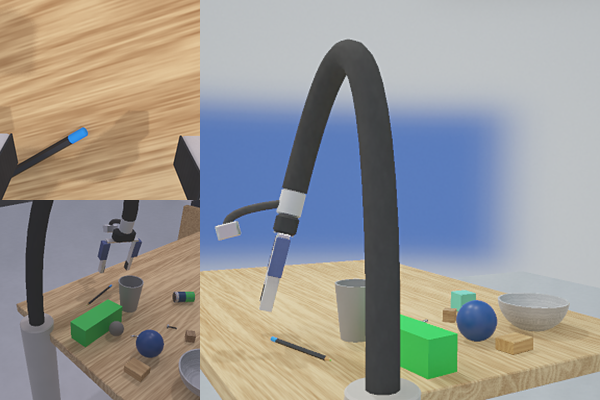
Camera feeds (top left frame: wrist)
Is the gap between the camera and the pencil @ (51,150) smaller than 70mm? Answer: no
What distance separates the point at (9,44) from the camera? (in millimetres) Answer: approximately 163mm
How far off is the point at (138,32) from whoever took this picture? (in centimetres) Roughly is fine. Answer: approximately 15cm
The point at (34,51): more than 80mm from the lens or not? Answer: yes
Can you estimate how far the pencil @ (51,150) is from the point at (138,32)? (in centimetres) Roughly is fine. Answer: approximately 11cm
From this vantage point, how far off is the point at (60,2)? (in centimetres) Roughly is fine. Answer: approximately 15cm
